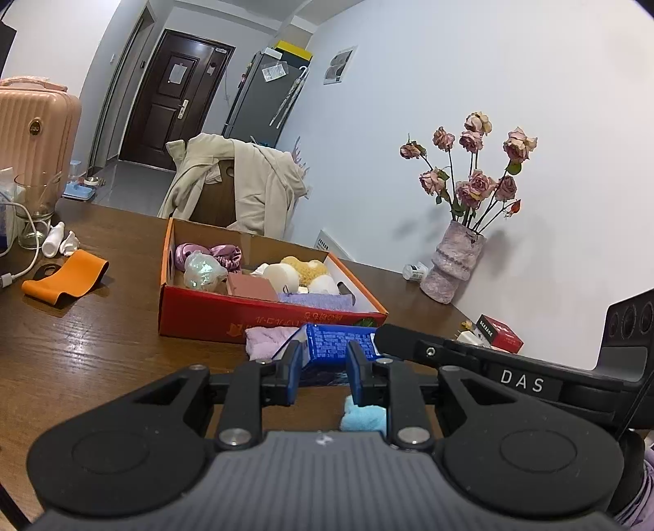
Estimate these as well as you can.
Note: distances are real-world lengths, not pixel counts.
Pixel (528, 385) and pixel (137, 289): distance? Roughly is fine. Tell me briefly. About 44 cm apart.
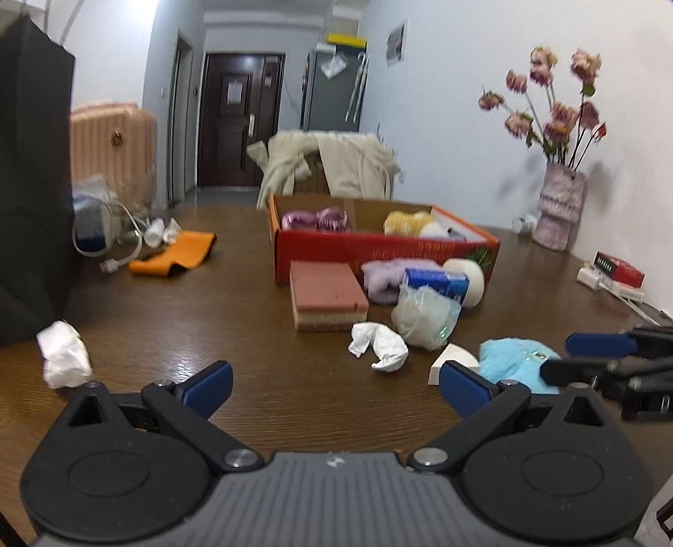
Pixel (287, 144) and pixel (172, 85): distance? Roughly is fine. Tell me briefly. About 281 cm apart.
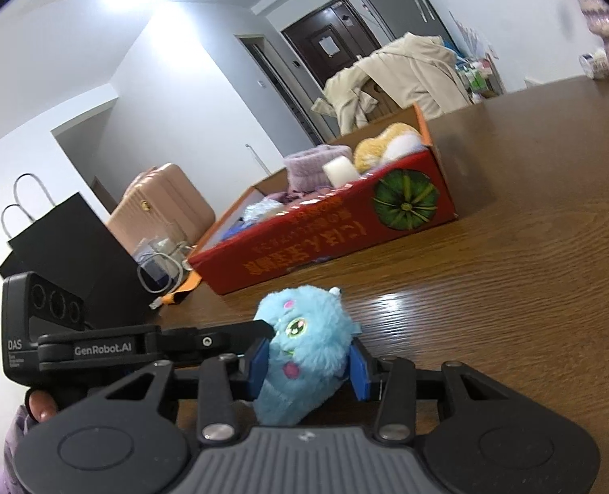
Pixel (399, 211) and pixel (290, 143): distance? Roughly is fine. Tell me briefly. About 305 cm apart.
